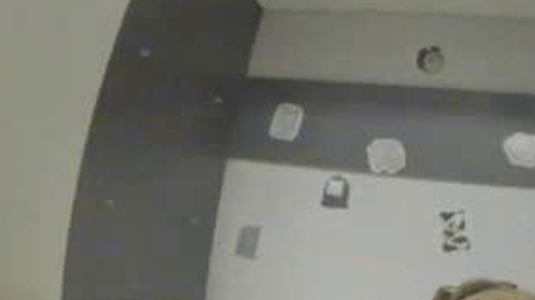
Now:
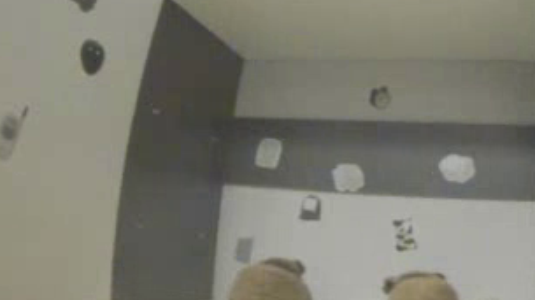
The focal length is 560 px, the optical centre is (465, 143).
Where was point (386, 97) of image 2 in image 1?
[439, 59]
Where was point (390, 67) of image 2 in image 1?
[445, 24]
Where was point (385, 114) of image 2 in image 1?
[436, 80]
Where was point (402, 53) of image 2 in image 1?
[462, 5]
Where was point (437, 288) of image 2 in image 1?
out of view
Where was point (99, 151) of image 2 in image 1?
[58, 94]
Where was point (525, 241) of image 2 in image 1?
out of view
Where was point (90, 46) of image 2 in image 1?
out of view
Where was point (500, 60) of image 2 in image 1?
out of view
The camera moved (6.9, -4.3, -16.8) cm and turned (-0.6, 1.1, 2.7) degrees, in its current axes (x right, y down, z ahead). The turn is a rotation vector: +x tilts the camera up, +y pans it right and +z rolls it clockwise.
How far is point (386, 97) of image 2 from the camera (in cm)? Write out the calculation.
Same point in image 1: (439, 59)
Lens distortion: too large to triangulate
Depth by eye: about 84.1 cm
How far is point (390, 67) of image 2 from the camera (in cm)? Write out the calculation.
Same point in image 1: (445, 24)
Lens distortion: too large to triangulate
Depth by eye: about 85.2 cm
